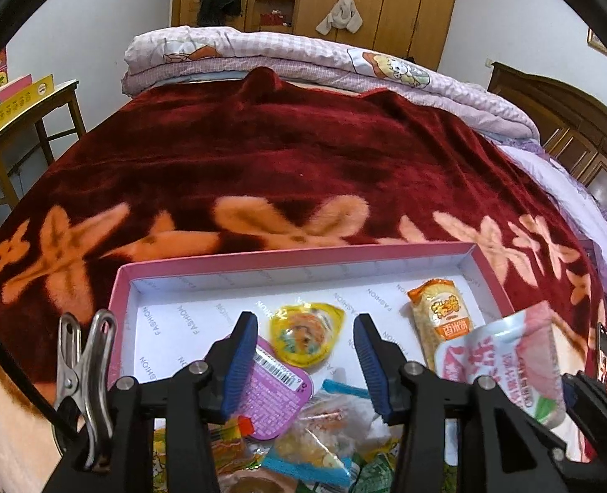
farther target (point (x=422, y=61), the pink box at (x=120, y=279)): point (x=422, y=61)
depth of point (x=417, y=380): 6.7 cm
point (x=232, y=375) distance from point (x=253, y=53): 87.5 cm
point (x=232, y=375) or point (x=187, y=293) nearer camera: point (x=232, y=375)
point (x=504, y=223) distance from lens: 30.8 cm
